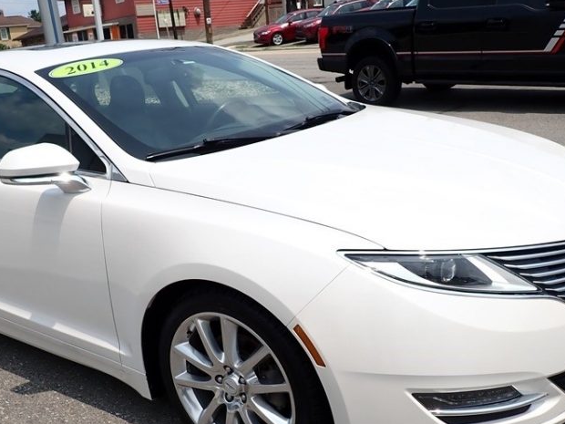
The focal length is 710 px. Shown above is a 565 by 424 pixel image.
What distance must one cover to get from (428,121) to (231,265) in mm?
1648

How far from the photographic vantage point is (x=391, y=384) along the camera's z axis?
2.27 m

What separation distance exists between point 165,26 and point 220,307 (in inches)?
2004

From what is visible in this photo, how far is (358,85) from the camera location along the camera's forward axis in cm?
1137

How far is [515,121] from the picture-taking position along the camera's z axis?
9.44 m

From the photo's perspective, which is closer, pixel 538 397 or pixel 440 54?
pixel 538 397

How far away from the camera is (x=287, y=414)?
8.35 ft

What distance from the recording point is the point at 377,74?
11.1m

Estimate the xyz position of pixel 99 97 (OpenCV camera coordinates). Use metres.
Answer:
(-0.84, -0.53, 3.25)

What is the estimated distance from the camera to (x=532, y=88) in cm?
1192

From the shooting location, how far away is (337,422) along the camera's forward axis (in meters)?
2.39

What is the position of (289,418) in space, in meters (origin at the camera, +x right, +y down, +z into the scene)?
(0.02, 0.74, 2.53)

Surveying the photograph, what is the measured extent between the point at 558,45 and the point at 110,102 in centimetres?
753

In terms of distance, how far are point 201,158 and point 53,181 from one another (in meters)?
0.63

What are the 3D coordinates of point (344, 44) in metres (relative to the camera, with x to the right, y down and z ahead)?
(0.94, -2.58, 11.25)

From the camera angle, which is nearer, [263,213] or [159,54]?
[263,213]

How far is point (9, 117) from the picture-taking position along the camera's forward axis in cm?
343

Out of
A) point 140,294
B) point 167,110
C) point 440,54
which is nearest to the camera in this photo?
point 140,294

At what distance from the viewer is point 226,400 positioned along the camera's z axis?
2688mm

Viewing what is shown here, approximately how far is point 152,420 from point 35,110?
1534mm

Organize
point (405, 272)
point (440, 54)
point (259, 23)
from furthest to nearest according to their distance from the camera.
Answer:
point (259, 23) > point (440, 54) > point (405, 272)

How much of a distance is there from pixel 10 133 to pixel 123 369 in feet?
4.33
